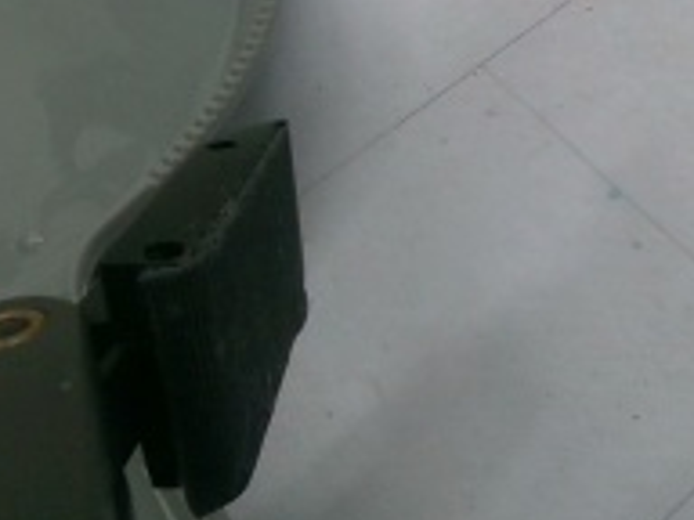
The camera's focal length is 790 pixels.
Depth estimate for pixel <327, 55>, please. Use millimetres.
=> 180
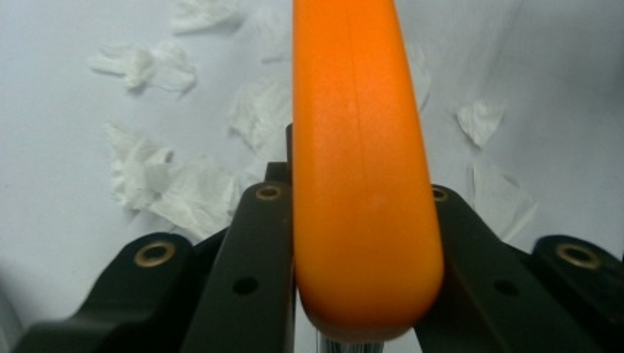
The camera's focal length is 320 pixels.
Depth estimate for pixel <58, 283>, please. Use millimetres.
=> 181
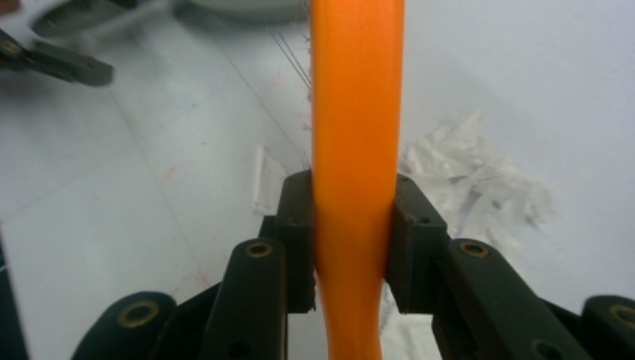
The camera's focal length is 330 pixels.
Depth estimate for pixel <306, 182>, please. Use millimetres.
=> 101
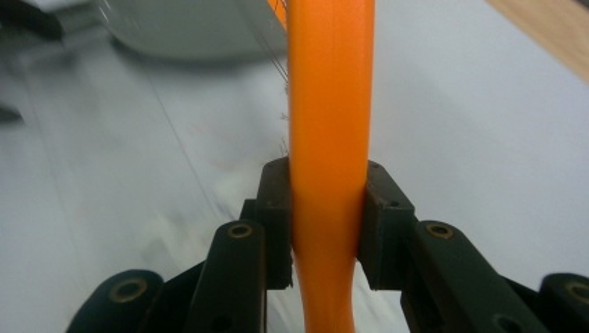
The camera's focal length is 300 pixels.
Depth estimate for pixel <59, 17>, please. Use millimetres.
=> 244
